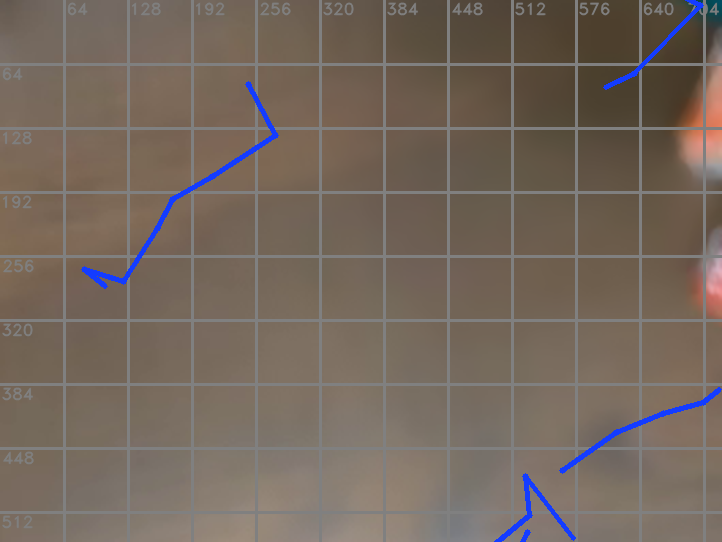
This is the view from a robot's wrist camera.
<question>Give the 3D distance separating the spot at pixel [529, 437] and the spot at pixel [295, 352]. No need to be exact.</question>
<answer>14 centimetres</answer>
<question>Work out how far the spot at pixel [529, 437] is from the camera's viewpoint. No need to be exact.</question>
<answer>47 centimetres</answer>
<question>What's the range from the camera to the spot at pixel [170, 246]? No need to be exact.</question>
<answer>53 centimetres</answer>
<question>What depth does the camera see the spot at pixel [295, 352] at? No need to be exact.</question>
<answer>50 centimetres</answer>
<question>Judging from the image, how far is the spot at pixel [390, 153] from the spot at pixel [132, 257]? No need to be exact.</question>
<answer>17 centimetres</answer>
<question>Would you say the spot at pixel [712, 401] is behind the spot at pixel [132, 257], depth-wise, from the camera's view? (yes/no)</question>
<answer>No</answer>
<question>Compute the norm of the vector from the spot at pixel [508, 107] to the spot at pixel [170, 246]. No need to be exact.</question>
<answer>22 centimetres</answer>
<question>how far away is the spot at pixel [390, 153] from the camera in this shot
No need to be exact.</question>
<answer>52 centimetres</answer>
